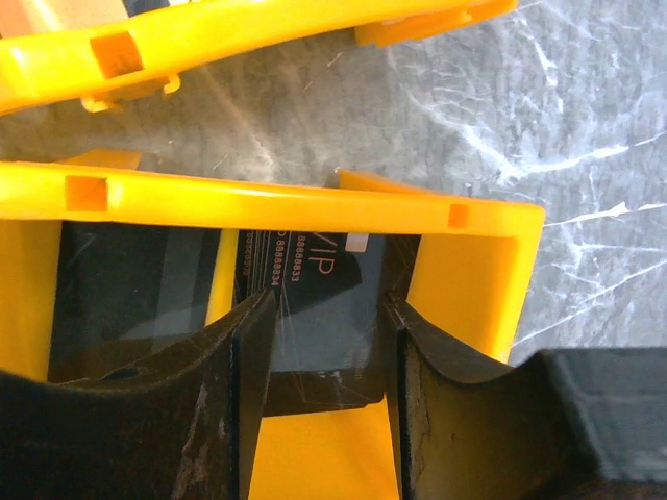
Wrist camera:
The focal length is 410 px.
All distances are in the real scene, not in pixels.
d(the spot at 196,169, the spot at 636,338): 0.345 metres
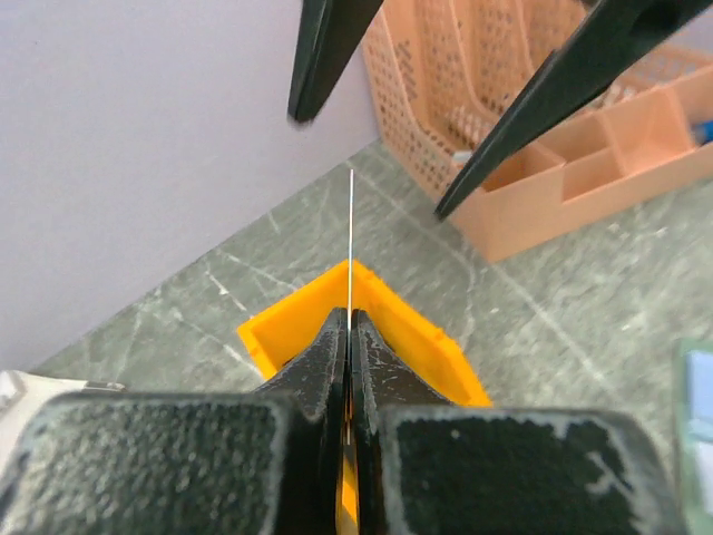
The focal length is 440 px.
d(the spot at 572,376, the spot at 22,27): 0.559 metres
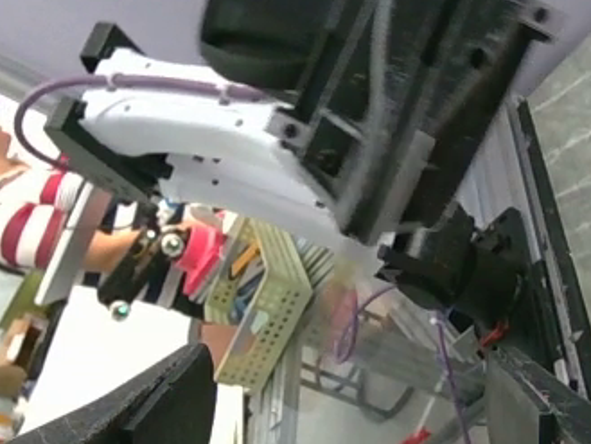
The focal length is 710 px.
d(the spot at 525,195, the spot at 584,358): 0.210 metres
